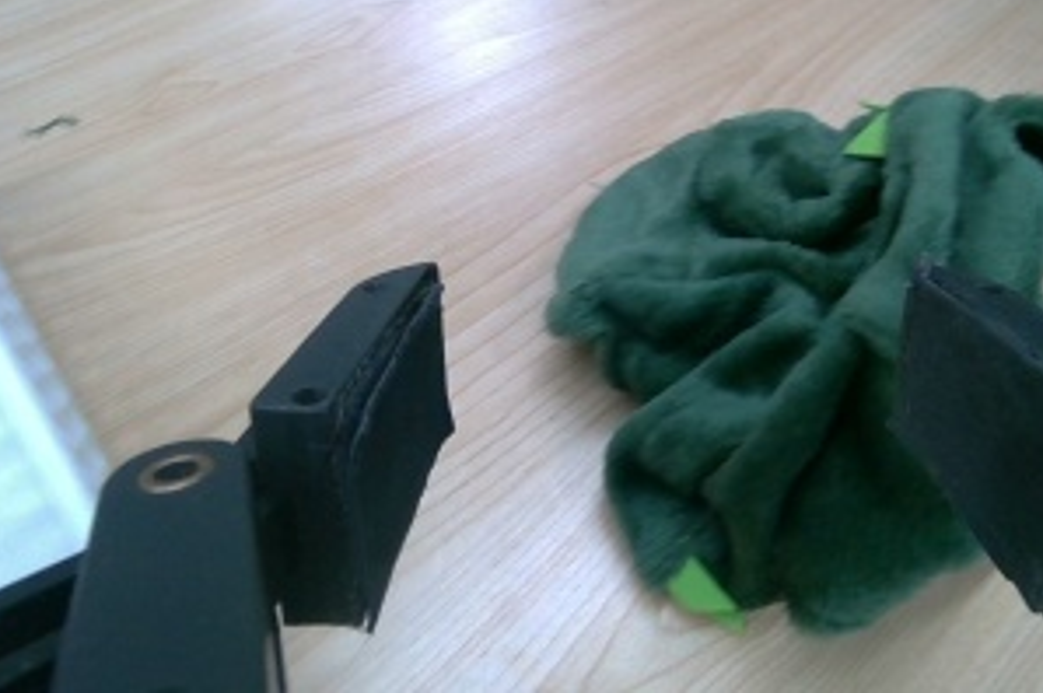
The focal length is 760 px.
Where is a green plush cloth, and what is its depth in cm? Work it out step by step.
Position in the image: (747, 246)
Endpoints: (715, 575), (854, 119)
Apparent size = √((854 − 715)² + (575 − 119)²) = 477 px
True size ≈ 13.1 cm
Depth = focal length × true size / apparent size = 760 × 13.1 / 477 = 20.9 cm
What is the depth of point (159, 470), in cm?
6.8
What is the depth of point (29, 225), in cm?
27.6
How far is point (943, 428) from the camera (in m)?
0.092
